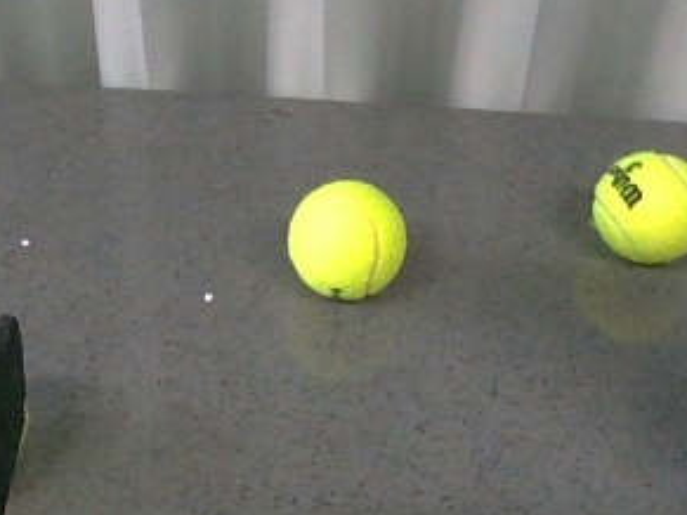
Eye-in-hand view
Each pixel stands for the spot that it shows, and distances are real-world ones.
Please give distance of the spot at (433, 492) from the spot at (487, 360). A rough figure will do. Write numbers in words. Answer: Ninety-six millimetres.
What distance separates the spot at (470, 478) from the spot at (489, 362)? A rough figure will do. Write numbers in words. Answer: Eighty millimetres.
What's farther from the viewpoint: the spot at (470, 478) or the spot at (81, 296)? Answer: The spot at (81, 296).
